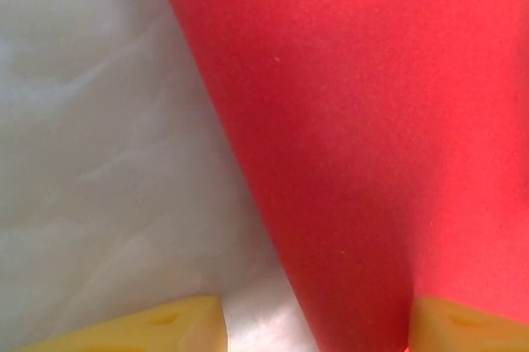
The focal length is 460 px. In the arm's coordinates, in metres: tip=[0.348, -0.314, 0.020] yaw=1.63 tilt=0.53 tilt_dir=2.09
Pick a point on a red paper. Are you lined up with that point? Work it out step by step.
Red paper: pixel (368, 8)
Going straight down, the gripper lands at: (301, 303)
Offset right in the image ≈ 0.013 m
Offset up in the image ≈ 0.061 m
Image right, in the arm's axes = (cos(yaw), sin(yaw)) = (cos(1.63), sin(1.63)) = (-0.059, 0.998)
Image up, in the arm's axes = (-sin(yaw), cos(yaw)) = (-0.998, -0.059)
Move = offset right × image right + offset up × image up = 0.013 × (-0.059, 0.998) + 0.061 × (-0.998, -0.059) = (-0.062, 0.009) m
Target = tip + move = (0.348, -0.314) + (-0.062, 0.009) = (0.286, -0.305) m
Length of the move = √((-0.062)² + 0.009²) = 0.063 m
Lined up (within 0.02 m)? 0.063 ≥ 0.02, so no
